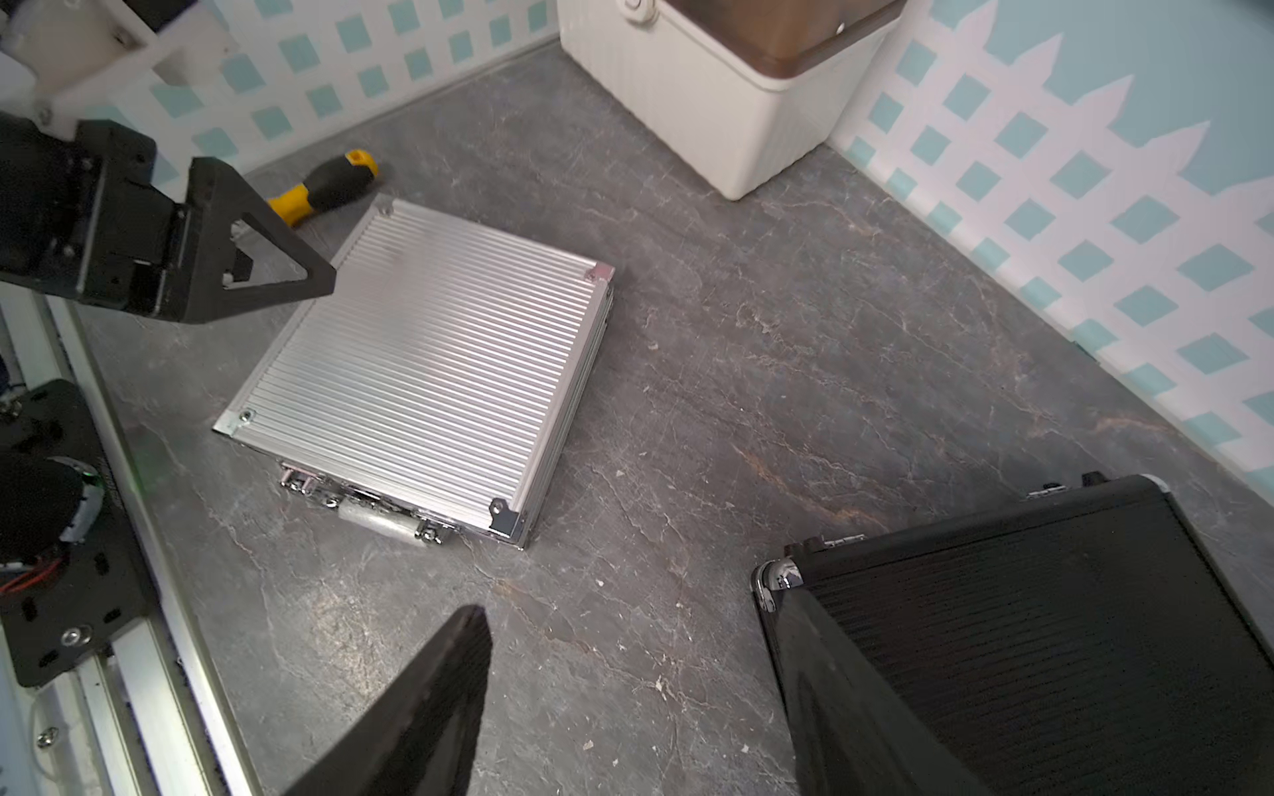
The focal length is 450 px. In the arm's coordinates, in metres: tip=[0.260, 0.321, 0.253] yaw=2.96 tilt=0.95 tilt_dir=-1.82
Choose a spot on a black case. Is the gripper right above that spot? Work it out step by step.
Black case: pixel (1034, 620)
Where the gripper would land: (597, 639)
Gap right in the image ≈ 0.262 m
Gap up in the image ≈ 0.011 m
Image right, in the arm's axes = (cos(yaw), sin(yaw)) = (cos(2.96), sin(2.96)) = (-0.984, 0.181)
Image up, in the arm's axes = (-sin(yaw), cos(yaw)) = (-0.181, -0.984)
Move = gap right * image right + gap up * image up = 0.262 * (-0.984, 0.181) + 0.011 * (-0.181, -0.984) = (-0.260, 0.037) m
Goal = tip + move = (0.260, 0.321) + (-0.260, 0.037) = (0.000, 0.358) m
Length of the move = sqrt((-0.260)^2 + 0.037^2) = 0.263 m
Lined up (within 0.02 m)? 0.263 >= 0.02, so no
